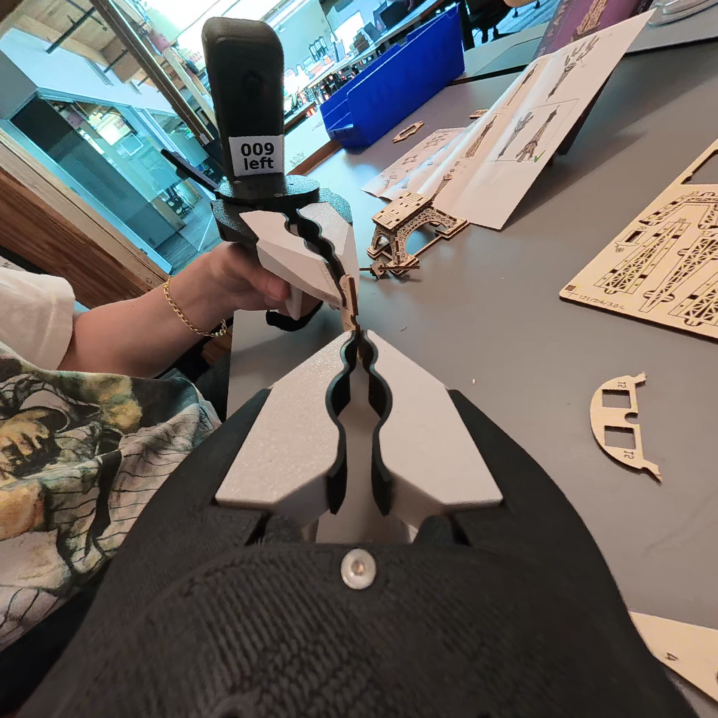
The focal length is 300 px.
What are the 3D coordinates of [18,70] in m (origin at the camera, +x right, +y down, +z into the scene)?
(-3.878, -3.286, 3.435)

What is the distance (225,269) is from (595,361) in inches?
9.89

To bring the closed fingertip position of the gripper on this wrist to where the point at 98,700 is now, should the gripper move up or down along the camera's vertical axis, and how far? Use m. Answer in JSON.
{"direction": "down", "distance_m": 0.057}

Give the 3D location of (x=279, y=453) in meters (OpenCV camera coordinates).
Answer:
(-0.020, 0.023, 0.074)

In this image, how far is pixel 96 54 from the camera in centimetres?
461.7

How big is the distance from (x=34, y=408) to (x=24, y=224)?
0.823 meters

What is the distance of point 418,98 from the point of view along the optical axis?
654 millimetres

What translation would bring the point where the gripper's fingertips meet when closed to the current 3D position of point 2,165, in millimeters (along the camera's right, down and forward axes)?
(-789, -413, 513)

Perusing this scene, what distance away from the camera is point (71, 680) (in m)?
0.041

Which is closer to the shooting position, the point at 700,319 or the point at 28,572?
the point at 700,319

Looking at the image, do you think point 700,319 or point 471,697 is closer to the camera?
point 471,697

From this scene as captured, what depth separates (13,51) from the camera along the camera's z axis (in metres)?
3.491

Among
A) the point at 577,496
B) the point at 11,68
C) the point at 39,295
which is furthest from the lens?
the point at 11,68

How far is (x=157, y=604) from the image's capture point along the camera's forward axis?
4.5 centimetres

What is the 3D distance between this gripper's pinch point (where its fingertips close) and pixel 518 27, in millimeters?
5349

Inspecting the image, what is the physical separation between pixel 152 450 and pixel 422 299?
0.272 meters

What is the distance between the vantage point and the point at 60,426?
236 mm

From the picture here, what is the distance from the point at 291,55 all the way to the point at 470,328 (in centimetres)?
653.2

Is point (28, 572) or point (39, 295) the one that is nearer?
point (28, 572)

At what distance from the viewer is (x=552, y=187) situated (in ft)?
0.849

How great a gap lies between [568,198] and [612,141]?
0.258 feet

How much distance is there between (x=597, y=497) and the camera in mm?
121

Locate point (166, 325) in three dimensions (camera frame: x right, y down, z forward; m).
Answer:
(-0.190, -0.033, 0.298)

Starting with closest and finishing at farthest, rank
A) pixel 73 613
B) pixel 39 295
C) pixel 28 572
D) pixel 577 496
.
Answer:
1. pixel 577 496
2. pixel 28 572
3. pixel 73 613
4. pixel 39 295

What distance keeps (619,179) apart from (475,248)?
0.350 feet

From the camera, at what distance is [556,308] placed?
0.602ft

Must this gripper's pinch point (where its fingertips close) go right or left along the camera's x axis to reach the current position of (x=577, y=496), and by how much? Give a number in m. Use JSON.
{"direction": "right", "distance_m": 0.090}
